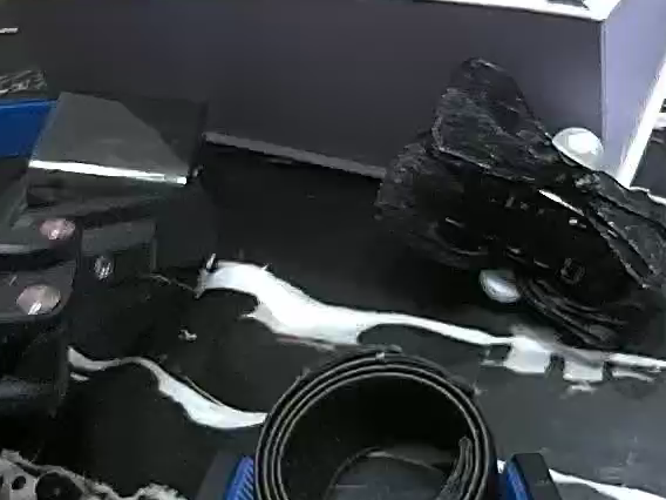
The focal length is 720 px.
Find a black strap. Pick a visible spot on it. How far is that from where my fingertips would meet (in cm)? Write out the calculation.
Where the fingertips would meet: at (386, 479), depth: about 12.9 cm
Black strap: at (371, 403), depth: about 13.2 cm
Forward = object depth - fingertip depth = 13.2 - 12.9 = 0.3 cm
Right of the fingertips: about -0.3 cm
Down from the fingertips: about -1.4 cm
Straight-line distance = sqrt(forward^2 + right^2 + down^2) = sqrt(0.3^2 + (-0.3)^2 + (-1.4)^2) = 1.5 cm
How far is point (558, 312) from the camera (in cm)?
15.0
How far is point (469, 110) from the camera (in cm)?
14.1
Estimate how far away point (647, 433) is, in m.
0.14
